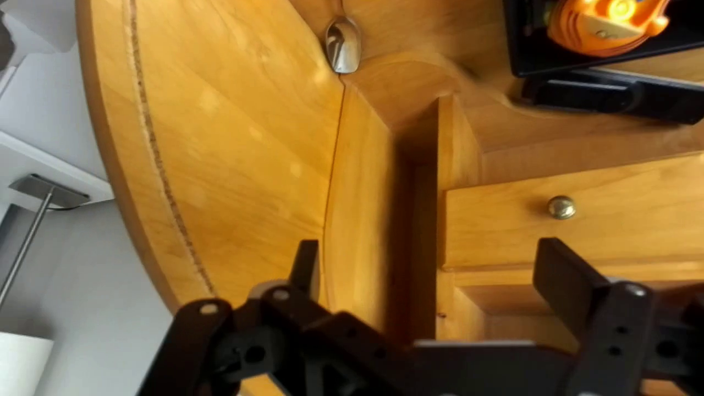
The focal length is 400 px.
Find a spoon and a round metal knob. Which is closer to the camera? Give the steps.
Spoon: pixel (343, 47), depth ≈ 43.1 cm
Round metal knob: pixel (562, 207), depth ≈ 32.3 cm
Compare the depths: 32.3 < 43.1
Closer: round metal knob
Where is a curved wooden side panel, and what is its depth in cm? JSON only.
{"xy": [237, 137], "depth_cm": 32.1}
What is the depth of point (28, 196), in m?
1.314
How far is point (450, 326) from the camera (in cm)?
37.1
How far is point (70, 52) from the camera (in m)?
1.272
